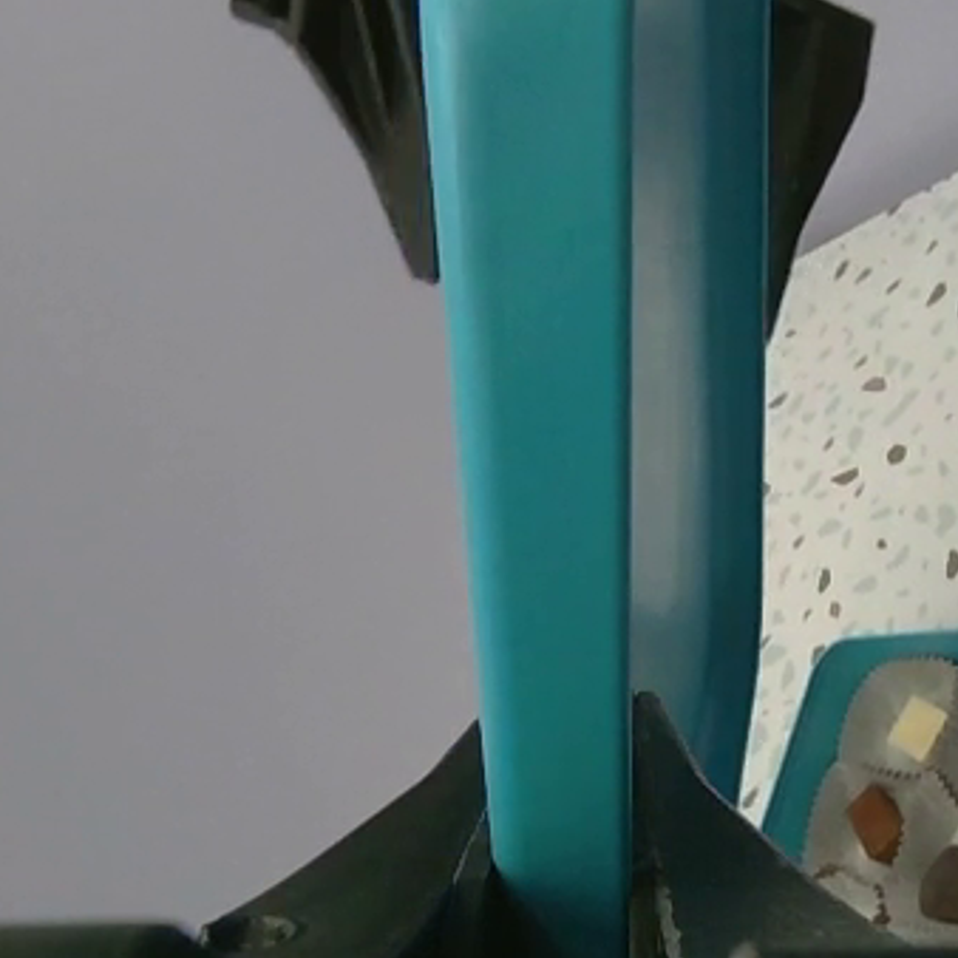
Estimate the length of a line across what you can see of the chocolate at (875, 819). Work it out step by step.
Actual size ~ 3.6 cm
Opposite edges: (862, 792), (895, 858)
Size in the image = sqrt((895 - 862)**2 + (858 - 792)**2) = 74 px
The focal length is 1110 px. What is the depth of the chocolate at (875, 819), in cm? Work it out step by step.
Distance = focal length * actual size / size in the image = 1110 * 3.6 / 74 = 54.0 cm
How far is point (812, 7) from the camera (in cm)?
26.3
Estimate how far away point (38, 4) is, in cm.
67.3
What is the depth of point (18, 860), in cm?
60.4
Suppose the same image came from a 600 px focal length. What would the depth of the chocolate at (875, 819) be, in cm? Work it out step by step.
Distance = focal length * actual size / size in the image = 600 * 3.6 / 74 = 29.2 cm
